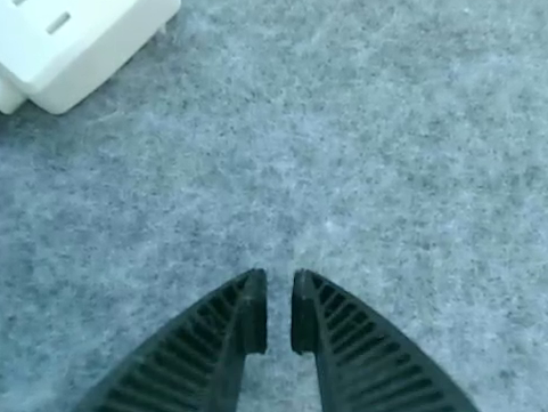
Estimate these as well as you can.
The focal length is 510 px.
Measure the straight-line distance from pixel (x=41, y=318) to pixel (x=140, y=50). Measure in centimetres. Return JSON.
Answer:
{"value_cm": 7.5}
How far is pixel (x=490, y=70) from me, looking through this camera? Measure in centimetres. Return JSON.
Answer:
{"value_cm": 14.2}
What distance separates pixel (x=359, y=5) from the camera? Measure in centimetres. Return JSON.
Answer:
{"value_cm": 14.7}
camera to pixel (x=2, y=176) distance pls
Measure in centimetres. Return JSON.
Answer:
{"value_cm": 14.0}
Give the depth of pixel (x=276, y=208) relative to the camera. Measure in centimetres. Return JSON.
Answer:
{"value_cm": 13.6}
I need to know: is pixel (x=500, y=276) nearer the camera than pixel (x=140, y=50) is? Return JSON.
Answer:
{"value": true}
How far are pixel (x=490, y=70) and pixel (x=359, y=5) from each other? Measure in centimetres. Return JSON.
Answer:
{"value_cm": 4.2}
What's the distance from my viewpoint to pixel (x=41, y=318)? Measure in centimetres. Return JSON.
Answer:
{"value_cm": 13.3}
